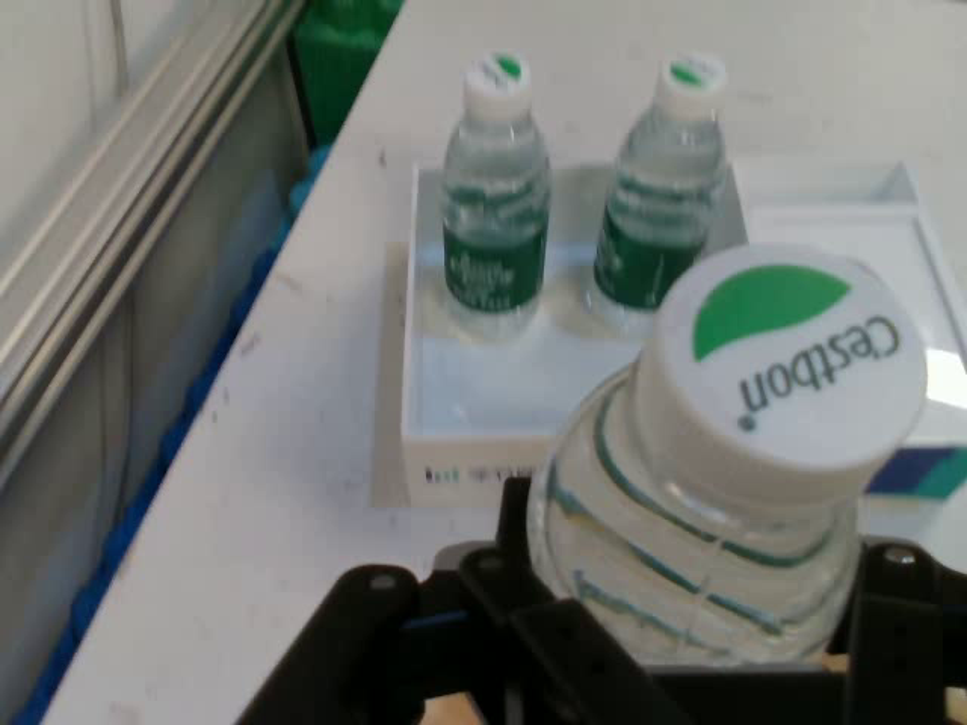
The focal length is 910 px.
Question: Is the bottle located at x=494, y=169 too wide to fit in the gripper, which opens to 30 millimeters?
Answer: yes

Question: Given the location of the bottle located at x=494, y=169, what camera-frame translation (left/right, up/down, forward/back) would bring the box located at x=488, y=407 to it? No need to be exact.
Answer: 3 millimeters to the right / 124 millimeters up / 87 millimeters back

